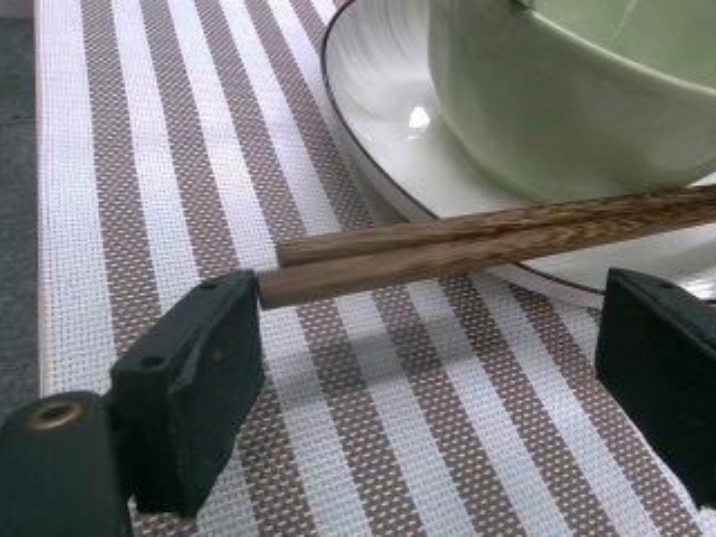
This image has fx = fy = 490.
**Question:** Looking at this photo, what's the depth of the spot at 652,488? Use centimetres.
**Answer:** approximately 12.3 cm

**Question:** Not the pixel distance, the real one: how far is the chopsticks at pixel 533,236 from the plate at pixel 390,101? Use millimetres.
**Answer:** approximately 107 mm

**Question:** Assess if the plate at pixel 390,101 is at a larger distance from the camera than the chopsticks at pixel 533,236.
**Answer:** yes

